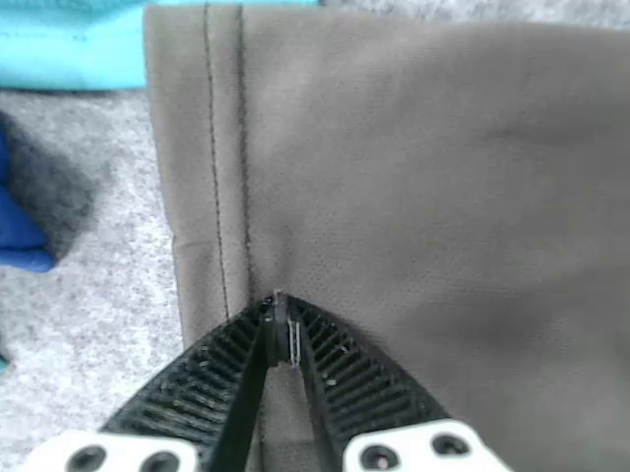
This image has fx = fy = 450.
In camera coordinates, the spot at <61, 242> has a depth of 119 mm.
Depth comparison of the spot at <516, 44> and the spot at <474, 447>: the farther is the spot at <516, 44>.
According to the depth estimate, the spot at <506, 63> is 96 mm from the camera.
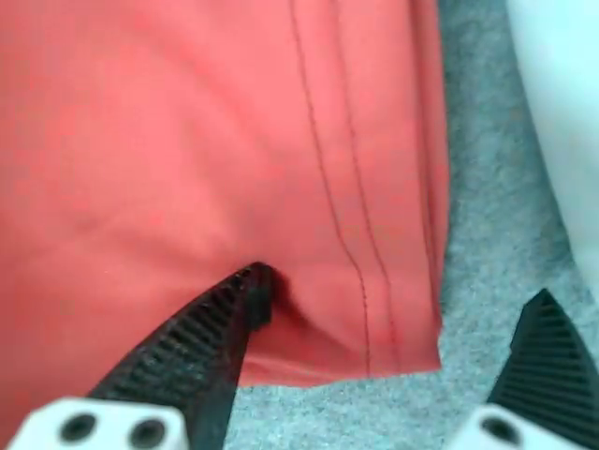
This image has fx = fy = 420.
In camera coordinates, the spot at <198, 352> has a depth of 94 mm.
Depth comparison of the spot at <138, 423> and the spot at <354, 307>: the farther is the spot at <354, 307>.
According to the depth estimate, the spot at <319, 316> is 123 mm from the camera.
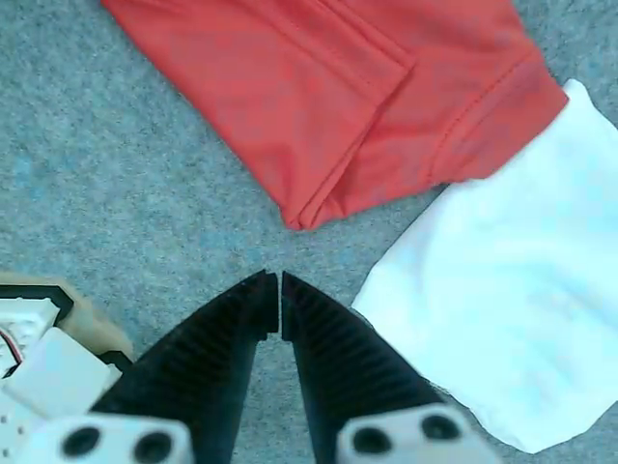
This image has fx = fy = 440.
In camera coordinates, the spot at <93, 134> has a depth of 205 mm.
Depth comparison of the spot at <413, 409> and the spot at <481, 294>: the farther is the spot at <481, 294>.
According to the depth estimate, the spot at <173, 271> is 237 mm from the camera.
